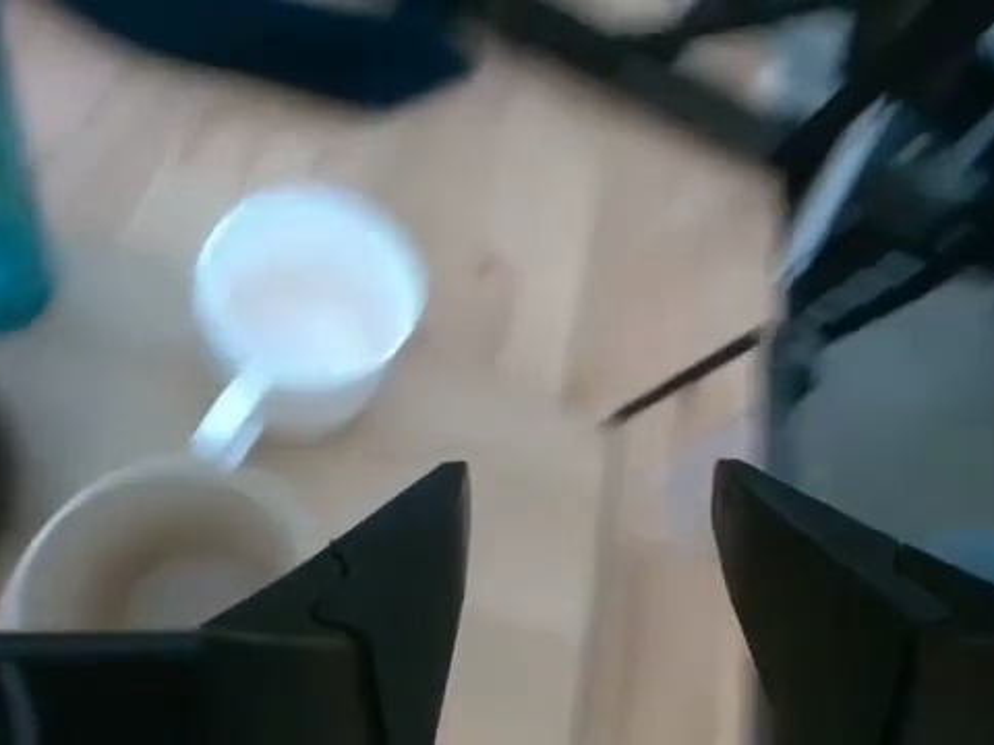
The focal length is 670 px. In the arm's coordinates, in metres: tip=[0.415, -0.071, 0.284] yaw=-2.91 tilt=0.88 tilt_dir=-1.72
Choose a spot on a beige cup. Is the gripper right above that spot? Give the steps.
Beige cup: at (181, 534)
Where the gripper would land: (326, 638)
Gap right in the picture ≈ -0.071 m
Gap up in the picture ≈ 0.025 m
Picture right, in the arm's axes = (cos(yaw), sin(yaw)) = (cos(-2.91), sin(-2.91)) = (-0.973, -0.230)
Picture up, in the arm's axes = (-sin(yaw), cos(yaw)) = (0.230, -0.973)
Move = gap right * picture right + gap up * picture up = -0.071 * (-0.973, -0.230) + 0.025 * (0.230, -0.973) = (0.075, -0.008) m
Goal = tip + move = (0.415, -0.071) + (0.075, -0.008) = (0.490, -0.079) m
Length of the move = sqrt(0.075^2 + (-0.008)^2) = 0.075 m
Lined up (within 0.02 m)? 0.075 >= 0.02, so no
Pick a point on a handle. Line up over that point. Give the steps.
Handle: at (230, 427)
Where the gripper would land: (326, 638)
Gap right in the picture ≈ -0.061 m
Gap up in the picture ≈ 0.062 m
Picture right, in the arm's axes = (cos(yaw), sin(yaw)) = (cos(-2.91), sin(-2.91)) = (-0.973, -0.230)
Picture up, in the arm's axes = (-sin(yaw), cos(yaw)) = (0.230, -0.973)
Move = gap right * picture right + gap up * picture up = -0.061 * (-0.973, -0.230) + 0.062 * (0.230, -0.973) = (0.074, -0.046) m
Goal = tip + move = (0.415, -0.071) + (0.074, -0.046) = (0.489, -0.117) m
Length of the move = sqrt(0.074^2 + (-0.046)^2) = 0.087 m
Already lined up (within 0.02 m)? 0.087 >= 0.02, so no
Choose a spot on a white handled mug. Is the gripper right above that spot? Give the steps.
White handled mug: at (309, 282)
Where the gripper would land: (326, 638)
Gap right in the picture ≈ -0.043 m
Gap up in the picture ≈ 0.122 m
Picture right, in the arm's axes = (cos(yaw), sin(yaw)) = (cos(-2.91), sin(-2.91)) = (-0.973, -0.230)
Picture up, in the arm's axes = (-sin(yaw), cos(yaw)) = (0.230, -0.973)
Move = gap right * picture right + gap up * picture up = -0.043 * (-0.973, -0.230) + 0.122 * (0.230, -0.973) = (0.070, -0.109) m
Goal = tip + move = (0.415, -0.071) + (0.070, -0.109) = (0.485, -0.180) m
Length of the move = sqrt(0.070^2 + (-0.109)^2) = 0.130 m
Lined up (within 0.02 m)? 0.130 >= 0.02, so no
